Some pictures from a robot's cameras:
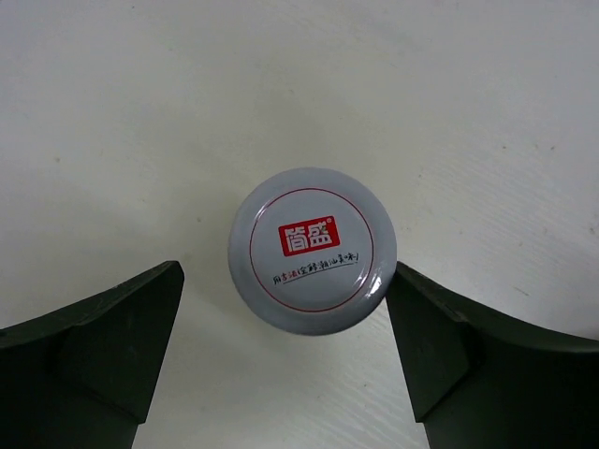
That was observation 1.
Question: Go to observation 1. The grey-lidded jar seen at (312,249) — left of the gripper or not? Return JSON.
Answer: {"answer": false}

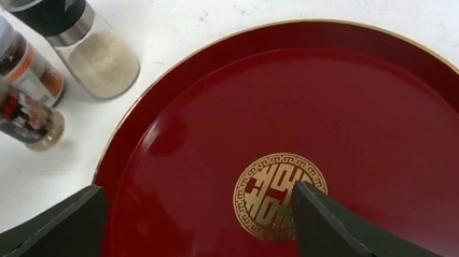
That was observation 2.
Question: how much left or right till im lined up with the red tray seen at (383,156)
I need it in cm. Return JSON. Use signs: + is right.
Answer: {"right_cm": 13}

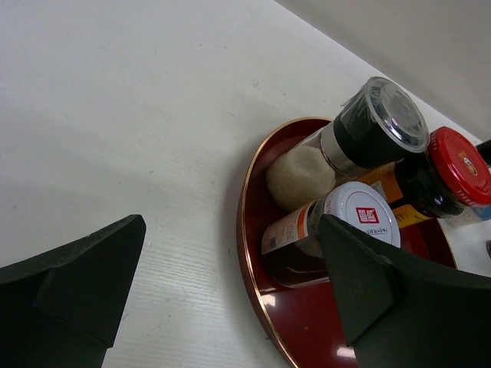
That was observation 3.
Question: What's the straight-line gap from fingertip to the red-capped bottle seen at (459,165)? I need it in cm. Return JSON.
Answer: {"answer_cm": 18}

